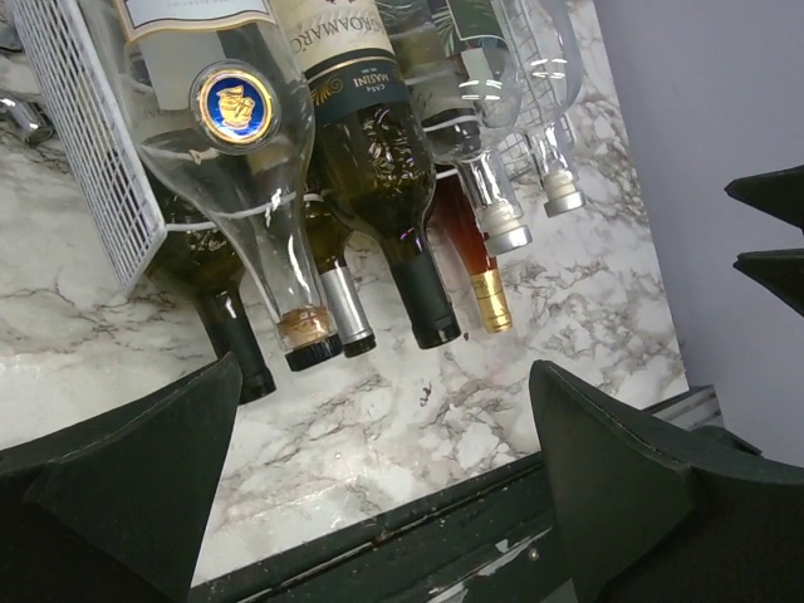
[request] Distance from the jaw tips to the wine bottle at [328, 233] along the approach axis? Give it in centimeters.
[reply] Close to 17.6 cm.
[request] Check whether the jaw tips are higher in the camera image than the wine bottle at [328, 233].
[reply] No.
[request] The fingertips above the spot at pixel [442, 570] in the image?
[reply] Yes.
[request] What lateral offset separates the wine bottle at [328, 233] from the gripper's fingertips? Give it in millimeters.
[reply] Roughly 47 mm to the left.
